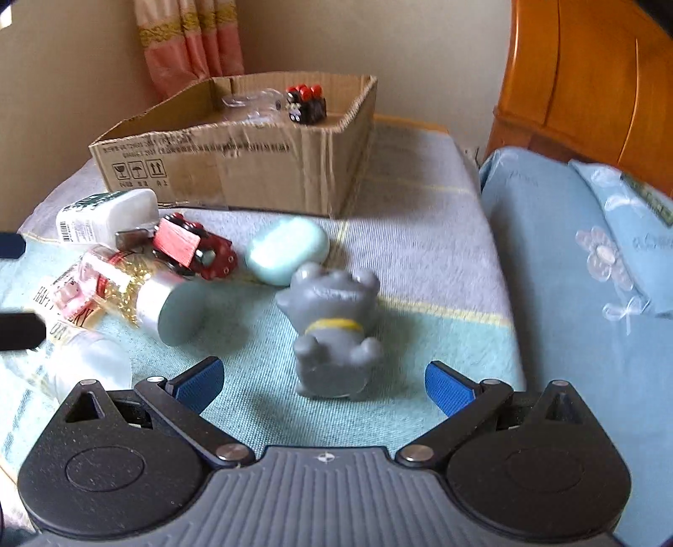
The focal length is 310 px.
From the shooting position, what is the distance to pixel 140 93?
0.602m

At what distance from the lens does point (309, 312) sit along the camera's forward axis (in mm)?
153

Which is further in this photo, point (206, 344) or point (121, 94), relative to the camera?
point (121, 94)

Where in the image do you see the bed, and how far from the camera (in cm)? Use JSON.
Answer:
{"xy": [421, 236], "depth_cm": 23.8}

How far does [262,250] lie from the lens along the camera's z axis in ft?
0.656

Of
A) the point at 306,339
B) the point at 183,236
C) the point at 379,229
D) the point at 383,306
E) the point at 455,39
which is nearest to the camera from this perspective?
the point at 306,339

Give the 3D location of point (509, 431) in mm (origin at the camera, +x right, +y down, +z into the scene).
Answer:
(42, 33, 57)

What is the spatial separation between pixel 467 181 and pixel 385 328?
215 mm

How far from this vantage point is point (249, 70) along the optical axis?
83.3 centimetres

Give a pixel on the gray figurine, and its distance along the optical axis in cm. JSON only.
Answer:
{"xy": [332, 328], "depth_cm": 14.2}

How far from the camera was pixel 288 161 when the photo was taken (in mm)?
213

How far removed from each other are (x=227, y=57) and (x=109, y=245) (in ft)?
2.370

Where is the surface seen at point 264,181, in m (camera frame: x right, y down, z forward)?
(-0.047, -0.083, 0.229)

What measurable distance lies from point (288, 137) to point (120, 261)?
138mm

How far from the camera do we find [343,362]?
0.430ft

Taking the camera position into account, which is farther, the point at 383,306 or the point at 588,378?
the point at 588,378

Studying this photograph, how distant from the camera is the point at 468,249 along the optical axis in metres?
0.229

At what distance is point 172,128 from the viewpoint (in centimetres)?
34.0

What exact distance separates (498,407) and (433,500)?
4.1 cm
